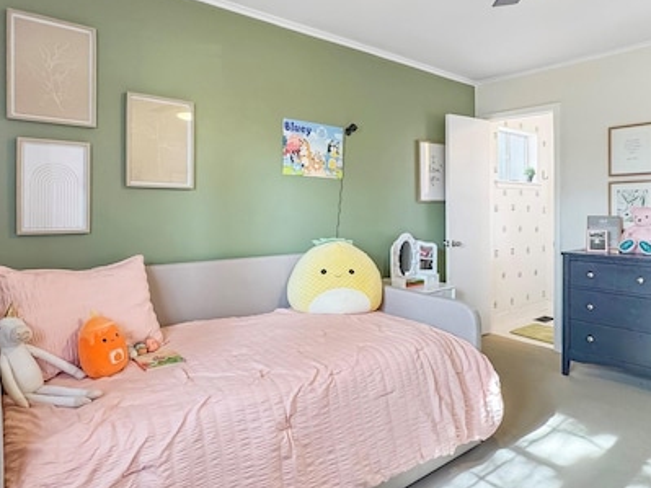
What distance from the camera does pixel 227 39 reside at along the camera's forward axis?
2562 mm

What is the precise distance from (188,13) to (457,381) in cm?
240

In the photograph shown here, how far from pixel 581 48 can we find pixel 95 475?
13.0ft

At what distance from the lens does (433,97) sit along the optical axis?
389 centimetres

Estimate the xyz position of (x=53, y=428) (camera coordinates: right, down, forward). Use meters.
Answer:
(-0.78, 0.52, 1.29)

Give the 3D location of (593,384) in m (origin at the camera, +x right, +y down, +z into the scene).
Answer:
(1.83, 0.94, 3.16)

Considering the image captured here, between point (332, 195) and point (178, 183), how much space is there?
3.78 feet

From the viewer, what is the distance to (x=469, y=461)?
223 cm

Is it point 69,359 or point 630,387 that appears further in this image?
point 630,387

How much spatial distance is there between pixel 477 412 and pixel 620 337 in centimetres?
158

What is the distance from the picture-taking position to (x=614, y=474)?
2142mm

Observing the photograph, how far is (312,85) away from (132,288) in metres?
1.81

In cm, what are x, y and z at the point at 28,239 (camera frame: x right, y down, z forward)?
(-138, -3, 201)

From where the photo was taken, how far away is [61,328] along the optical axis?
1.77m

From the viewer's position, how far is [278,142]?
9.35 ft

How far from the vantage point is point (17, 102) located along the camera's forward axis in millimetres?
1905

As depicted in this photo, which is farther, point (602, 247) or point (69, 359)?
point (602, 247)

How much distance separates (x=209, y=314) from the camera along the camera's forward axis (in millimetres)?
2523

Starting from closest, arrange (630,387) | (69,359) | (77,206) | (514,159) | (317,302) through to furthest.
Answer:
(69,359) < (77,206) < (317,302) < (630,387) < (514,159)

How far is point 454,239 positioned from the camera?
394cm

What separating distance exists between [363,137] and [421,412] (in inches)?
82.2

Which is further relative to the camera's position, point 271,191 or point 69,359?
point 271,191

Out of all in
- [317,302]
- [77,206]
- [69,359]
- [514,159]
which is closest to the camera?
[69,359]
